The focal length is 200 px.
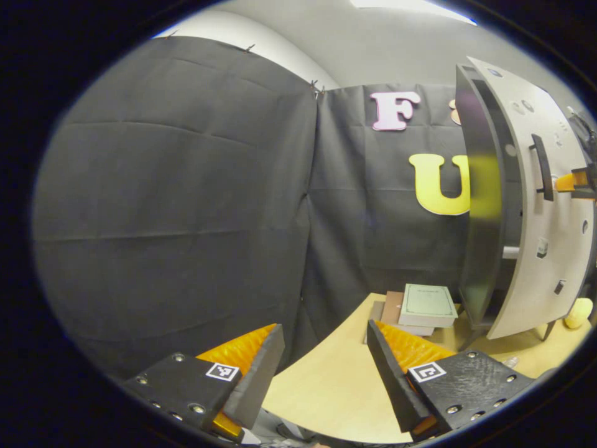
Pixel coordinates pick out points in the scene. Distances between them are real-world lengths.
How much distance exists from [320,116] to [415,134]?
574 millimetres

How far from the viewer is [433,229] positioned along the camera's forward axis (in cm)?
76.6

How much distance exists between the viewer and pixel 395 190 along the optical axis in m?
0.867

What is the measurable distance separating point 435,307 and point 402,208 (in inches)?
21.37

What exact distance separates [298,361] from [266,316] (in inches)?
17.72

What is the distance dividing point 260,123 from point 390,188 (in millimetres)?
706

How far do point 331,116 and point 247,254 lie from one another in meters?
0.983

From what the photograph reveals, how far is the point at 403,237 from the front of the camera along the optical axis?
85.1 cm

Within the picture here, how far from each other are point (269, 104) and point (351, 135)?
1.583 ft

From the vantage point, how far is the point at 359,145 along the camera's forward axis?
95.2cm

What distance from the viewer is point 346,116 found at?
38.66 inches

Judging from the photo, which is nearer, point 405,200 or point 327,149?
point 405,200

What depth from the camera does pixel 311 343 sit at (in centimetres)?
108.4

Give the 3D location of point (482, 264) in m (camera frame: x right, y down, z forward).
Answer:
(0.494, 0.126, 0.358)

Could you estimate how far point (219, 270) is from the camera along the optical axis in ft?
2.206

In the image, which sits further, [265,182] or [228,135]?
[265,182]

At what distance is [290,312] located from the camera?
955 millimetres

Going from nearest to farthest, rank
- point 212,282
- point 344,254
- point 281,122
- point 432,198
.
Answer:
1. point 212,282
2. point 432,198
3. point 281,122
4. point 344,254

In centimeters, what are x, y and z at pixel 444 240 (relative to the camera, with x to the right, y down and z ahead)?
(66.7, 8.6, 73.5)

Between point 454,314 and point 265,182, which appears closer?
point 454,314

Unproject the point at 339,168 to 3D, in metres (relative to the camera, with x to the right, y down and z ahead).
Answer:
(0.208, -0.334, 0.991)

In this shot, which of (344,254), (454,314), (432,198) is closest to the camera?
(454,314)

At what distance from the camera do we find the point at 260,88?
0.732 meters
